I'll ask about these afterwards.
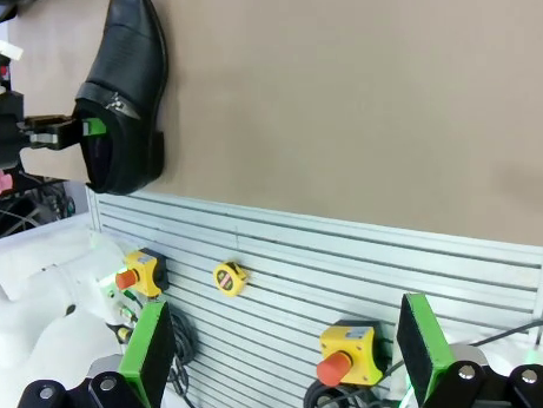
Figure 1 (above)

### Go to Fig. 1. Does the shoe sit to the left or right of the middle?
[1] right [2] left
[2]

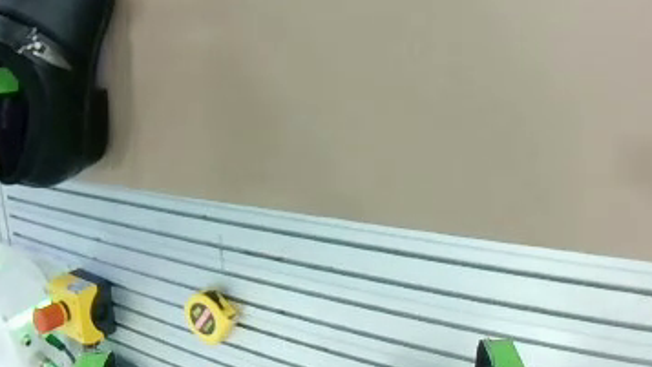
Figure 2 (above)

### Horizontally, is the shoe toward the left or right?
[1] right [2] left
[2]

